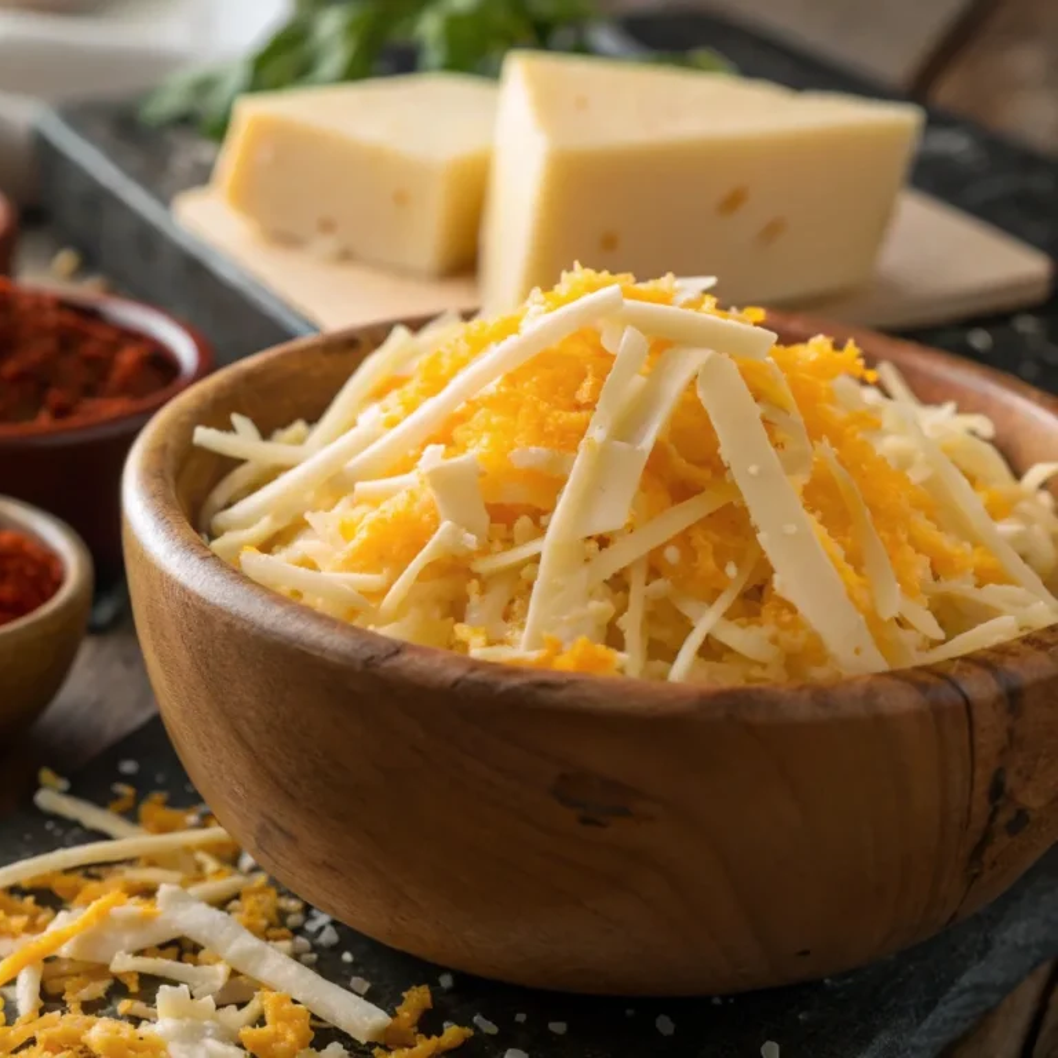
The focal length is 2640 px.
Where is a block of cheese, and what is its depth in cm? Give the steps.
Position in the image: (688, 179)
Endpoints: (492, 171), (903, 183)
Size in the image = sqrt((903 - 492)^2 + (183 - 171)^2) = 411 px
Actual size: about 10.1 cm
Depth = focal length * actual size / size in the image = 2640 * 10.1 / 411 = 64.9 cm
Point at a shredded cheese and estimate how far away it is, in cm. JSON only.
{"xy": [47, 867], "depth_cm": 46.9}
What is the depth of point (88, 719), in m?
0.536
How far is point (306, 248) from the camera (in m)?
0.692
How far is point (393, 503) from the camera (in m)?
0.432
